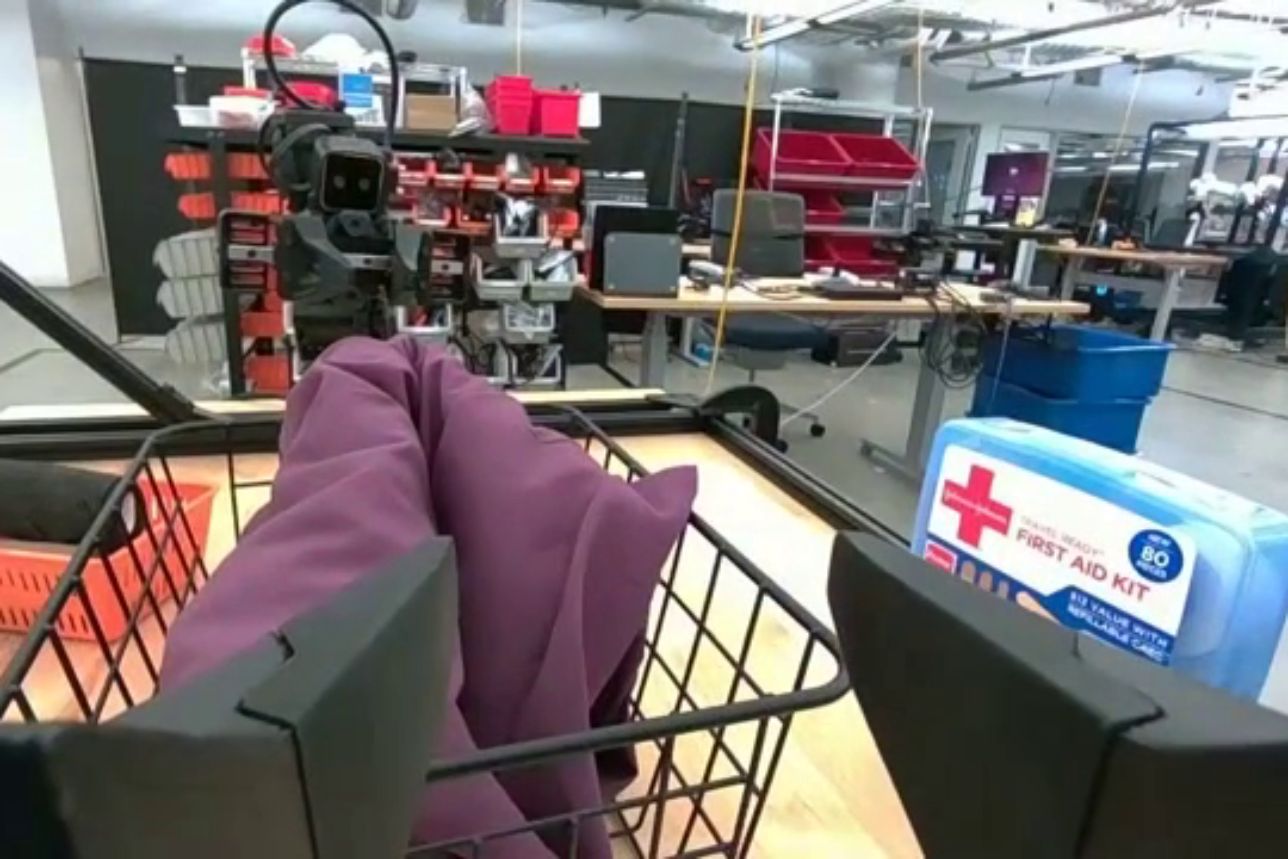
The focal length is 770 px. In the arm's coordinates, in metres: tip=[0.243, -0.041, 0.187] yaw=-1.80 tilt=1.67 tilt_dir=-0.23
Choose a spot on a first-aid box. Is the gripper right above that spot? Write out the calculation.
First-aid box: pixel (1127, 549)
Spot straight below the gripper: below the picture
Error right in the picture ≈ 0.224 m
Error up in the picture ≈ 0.194 m
Picture right, in the arm's axes = (cos(yaw), sin(yaw)) = (cos(-1.80), sin(-1.80)) = (-0.227, -0.974)
Picture up, in the arm's axes = (-sin(yaw), cos(yaw)) = (0.974, -0.227)
Move = error right × picture right + error up × picture up = 0.224 × (-0.227, -0.974) + 0.194 × (0.974, -0.227) = (0.138, -0.262) m
Target = tip + move = (0.243, -0.041) + (0.138, -0.262) = (0.381, -0.303) m
Length of the move = √(0.138² + (-0.262)²) = 0.296 m
Lined up (within 0.02 m)? 0.296 ≥ 0.02, so no
